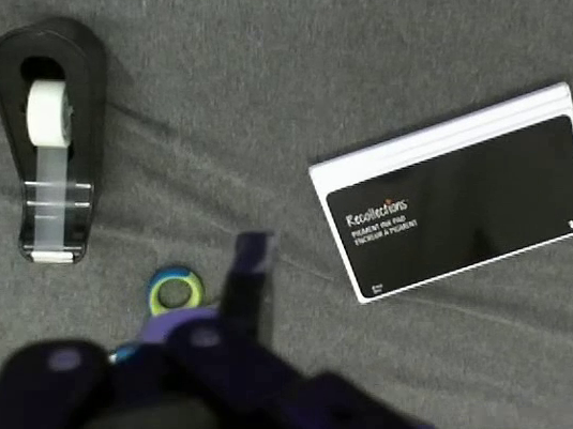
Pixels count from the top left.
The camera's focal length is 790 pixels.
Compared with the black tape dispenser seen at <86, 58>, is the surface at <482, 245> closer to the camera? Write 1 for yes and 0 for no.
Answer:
0
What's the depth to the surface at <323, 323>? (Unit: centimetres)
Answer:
64.9 centimetres
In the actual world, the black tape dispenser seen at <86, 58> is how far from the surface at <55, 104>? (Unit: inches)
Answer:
1.3 inches
